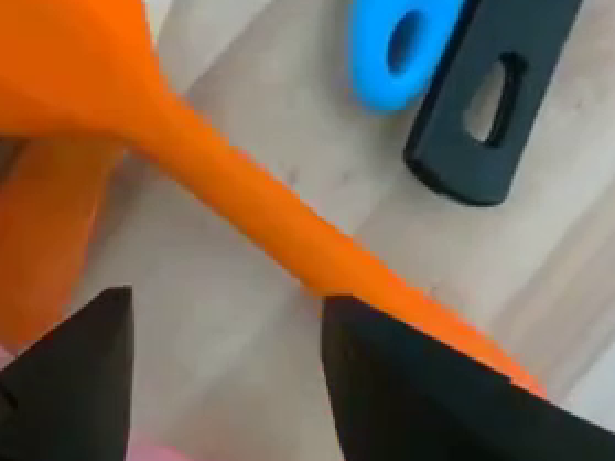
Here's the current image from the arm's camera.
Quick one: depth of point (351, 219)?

15.6 cm.

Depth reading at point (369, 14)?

13.3 cm.

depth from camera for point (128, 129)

10.8 cm.

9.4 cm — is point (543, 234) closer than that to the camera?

No.

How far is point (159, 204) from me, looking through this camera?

13.6 cm.

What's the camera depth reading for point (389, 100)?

14.0 cm.

